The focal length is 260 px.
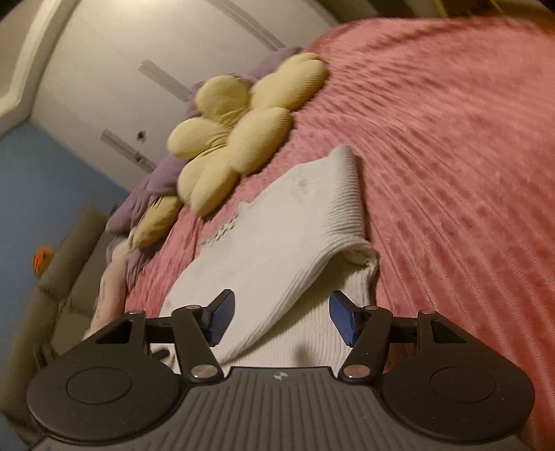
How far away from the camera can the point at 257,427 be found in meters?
0.040

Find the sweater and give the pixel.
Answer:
(277, 243)

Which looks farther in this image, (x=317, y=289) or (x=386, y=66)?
(x=386, y=66)

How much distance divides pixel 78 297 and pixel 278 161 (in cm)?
162.0

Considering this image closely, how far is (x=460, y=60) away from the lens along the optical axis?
18.1 centimetres

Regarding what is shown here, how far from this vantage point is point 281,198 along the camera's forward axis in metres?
0.313

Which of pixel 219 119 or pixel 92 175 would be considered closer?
pixel 219 119

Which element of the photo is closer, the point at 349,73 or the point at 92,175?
the point at 349,73

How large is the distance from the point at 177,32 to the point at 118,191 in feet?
5.389

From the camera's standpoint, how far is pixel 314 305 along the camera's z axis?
0.176 meters

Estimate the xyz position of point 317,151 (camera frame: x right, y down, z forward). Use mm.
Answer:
(45, -106, 315)

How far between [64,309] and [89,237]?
0.599 meters

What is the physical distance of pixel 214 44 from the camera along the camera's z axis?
5.007 feet

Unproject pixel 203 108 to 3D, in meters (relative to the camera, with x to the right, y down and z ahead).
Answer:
(-0.227, -0.368, 0.665)

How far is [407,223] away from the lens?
0.160m

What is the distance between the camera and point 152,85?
1686 millimetres

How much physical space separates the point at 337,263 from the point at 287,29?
2.016m

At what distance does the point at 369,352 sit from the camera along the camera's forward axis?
65mm
